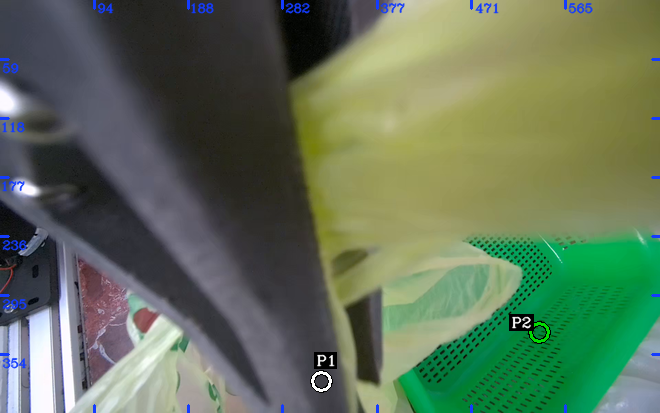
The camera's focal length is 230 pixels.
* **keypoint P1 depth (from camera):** 4.7 cm
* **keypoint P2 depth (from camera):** 30.1 cm
